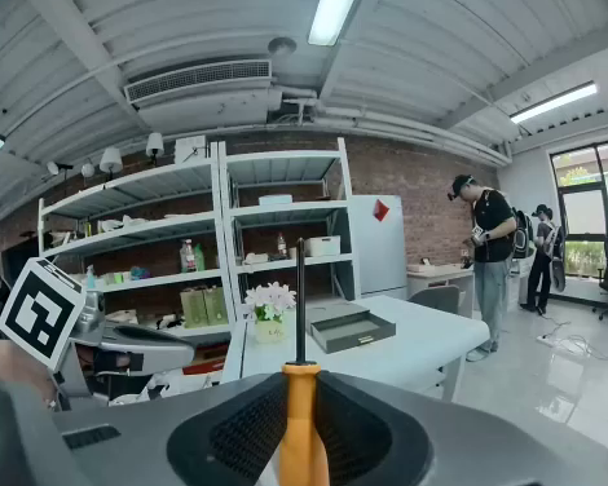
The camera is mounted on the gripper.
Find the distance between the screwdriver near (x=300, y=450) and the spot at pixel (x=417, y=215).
2.93 m

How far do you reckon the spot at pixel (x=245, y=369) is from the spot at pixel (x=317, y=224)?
1.84 m

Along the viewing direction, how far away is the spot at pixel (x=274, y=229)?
2.08 m

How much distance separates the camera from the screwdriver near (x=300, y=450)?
0.08 m

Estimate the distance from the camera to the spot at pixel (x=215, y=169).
1.40 m

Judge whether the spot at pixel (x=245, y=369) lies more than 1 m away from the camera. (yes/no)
no

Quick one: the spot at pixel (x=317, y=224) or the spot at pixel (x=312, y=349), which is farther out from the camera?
the spot at pixel (x=317, y=224)

